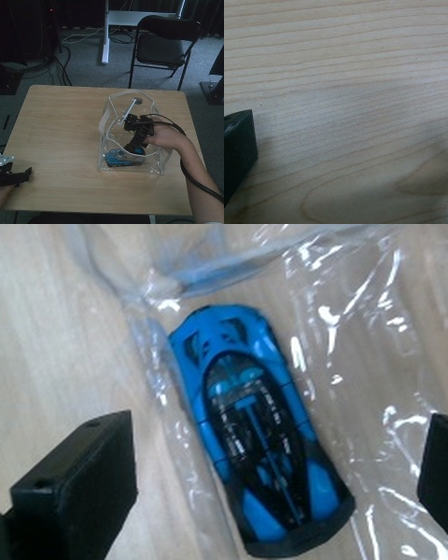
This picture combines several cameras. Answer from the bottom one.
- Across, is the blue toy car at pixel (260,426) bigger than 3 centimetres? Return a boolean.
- True
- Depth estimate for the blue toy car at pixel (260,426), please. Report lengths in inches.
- Somewhere near 8.8 inches.
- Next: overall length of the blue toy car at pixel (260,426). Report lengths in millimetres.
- 153 millimetres end to end.
